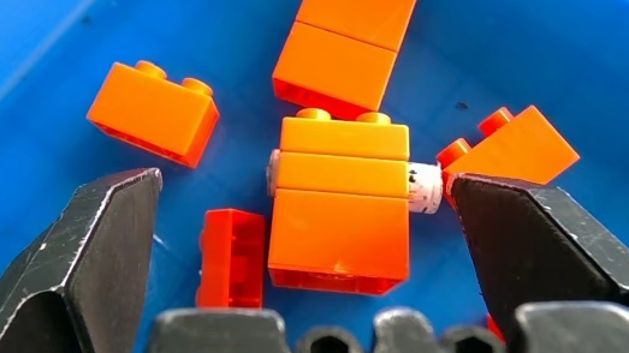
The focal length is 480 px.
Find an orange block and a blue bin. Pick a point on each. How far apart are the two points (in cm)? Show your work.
Orange block: pixel (165, 117), depth ≈ 12.8 cm
Blue bin: pixel (508, 21), depth ≈ 15.0 cm
Difference in the image plane ≈ 10.9 cm
Depth difference = 15.0 - 12.8 = 2.2 cm
Total distance = √(difference in the image plane² + depth difference²) = √(10.9² + 2.2²) = 11.1 cm
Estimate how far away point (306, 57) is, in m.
0.133
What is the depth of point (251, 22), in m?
0.155
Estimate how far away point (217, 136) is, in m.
0.144
